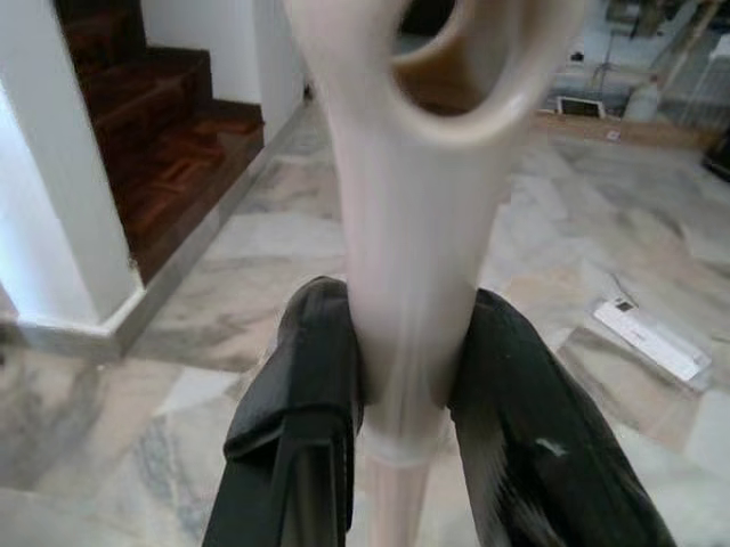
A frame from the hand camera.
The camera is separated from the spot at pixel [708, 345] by 117.4 centimeters.
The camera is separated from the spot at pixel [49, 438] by 87.2 centimeters.
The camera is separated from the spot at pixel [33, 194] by 78.1 centimeters.
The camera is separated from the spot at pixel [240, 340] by 108.5 centimeters.
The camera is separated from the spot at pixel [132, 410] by 92.2 centimeters.
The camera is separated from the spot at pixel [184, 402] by 94.3 centimeters.
